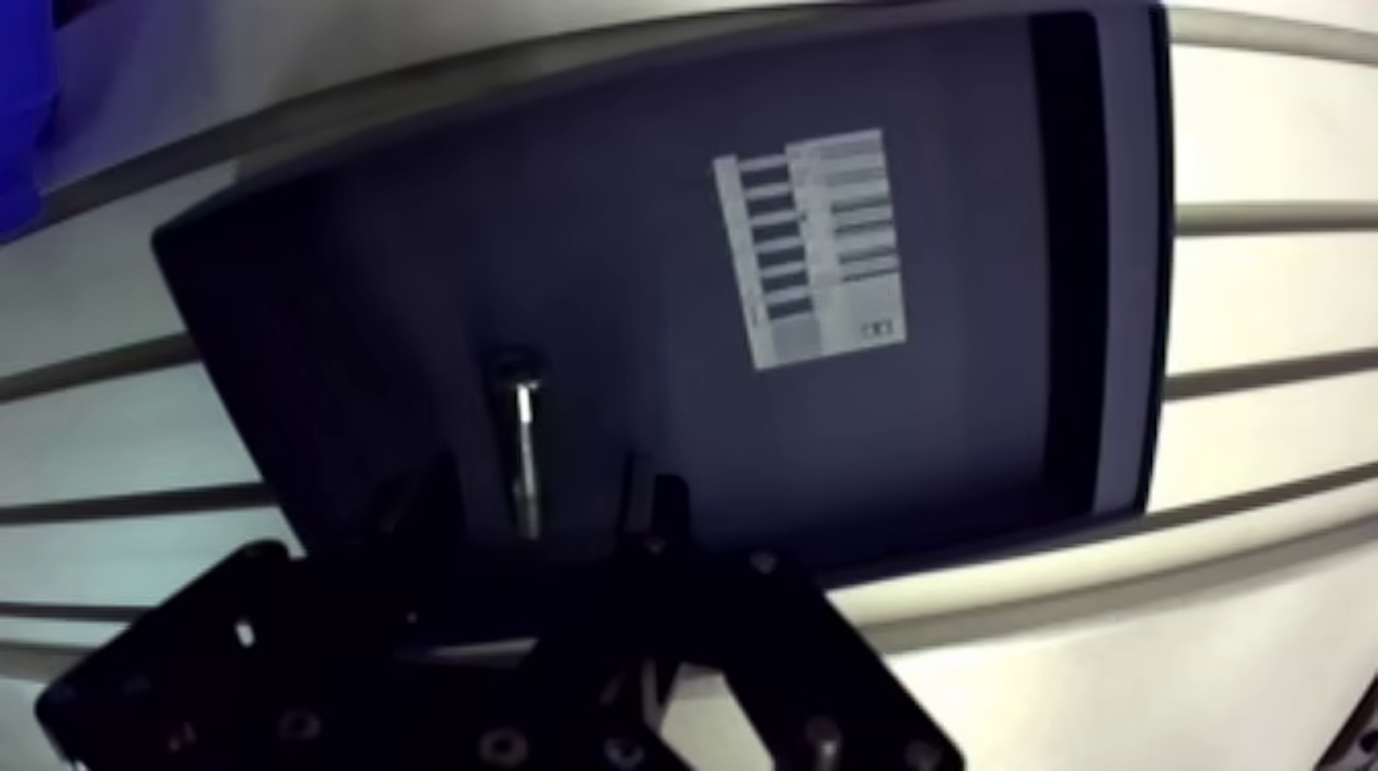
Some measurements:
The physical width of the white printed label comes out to 1.4 inches.
